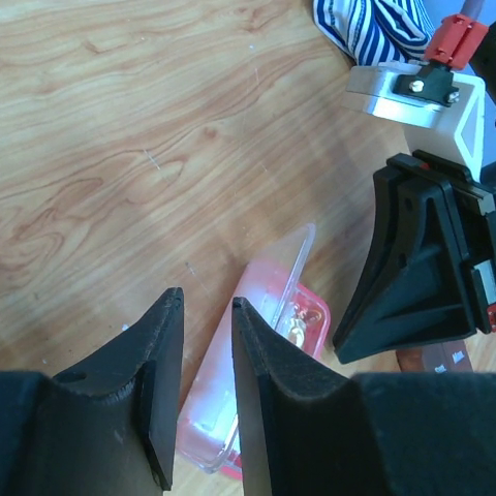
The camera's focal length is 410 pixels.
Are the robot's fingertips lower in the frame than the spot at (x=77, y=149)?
yes
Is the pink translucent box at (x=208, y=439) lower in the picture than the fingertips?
yes
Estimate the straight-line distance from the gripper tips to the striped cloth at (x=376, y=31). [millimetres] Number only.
285
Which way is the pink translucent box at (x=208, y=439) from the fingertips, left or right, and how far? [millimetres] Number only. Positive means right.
+2
